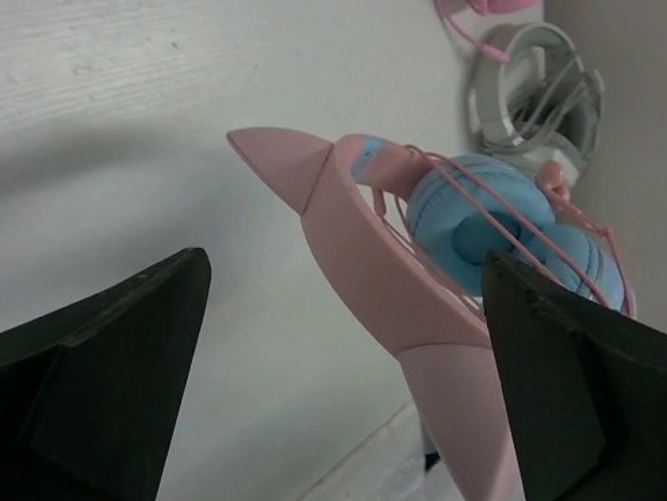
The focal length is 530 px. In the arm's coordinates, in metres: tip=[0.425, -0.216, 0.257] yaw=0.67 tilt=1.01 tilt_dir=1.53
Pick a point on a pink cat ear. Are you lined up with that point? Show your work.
Pink cat ear: at (286, 159)
Spot straight below the gripper: (62, 170)
Error right in the image ≈ 0.020 m
Error up in the image ≈ 0.021 m
Image right, in the arm's axes = (cos(yaw), sin(yaw)) = (cos(0.67), sin(0.67)) = (0.784, 0.621)
Image up, in the arm's axes = (-sin(yaw), cos(yaw)) = (-0.621, 0.784)
Move = error right × image right + error up × image up = 0.020 × (0.784, 0.621) + 0.021 × (-0.621, 0.784) = (0.003, 0.029) m
Target = tip + move = (0.425, -0.216) + (0.003, 0.029) = (0.428, -0.187) m
Distance to move = √(0.003² + 0.029²) = 0.029 m
Lined up (within 0.02 m)? 0.029 ≥ 0.02, so no
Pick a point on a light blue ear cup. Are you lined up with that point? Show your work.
Light blue ear cup: at (445, 224)
Spot straight below the gripper: (62, 170)
Error right in the image ≈ 0.098 m
Error up in the image ≈ -0.014 m
Image right, in the arm's axes = (cos(yaw), sin(yaw)) = (cos(0.67), sin(0.67)) = (0.784, 0.621)
Image up, in the arm's axes = (-sin(yaw), cos(yaw)) = (-0.621, 0.784)
Move = error right × image right + error up × image up = 0.098 × (0.784, 0.621) + (-0.014) × (-0.621, 0.784) = (0.086, 0.050) m
Target = tip + move = (0.425, -0.216) + (0.086, 0.050) = (0.511, -0.166) m
Distance to move = √(0.086² + 0.050²) = 0.099 m
Lined up (within 0.02 m)? 0.099 ≥ 0.02, so no
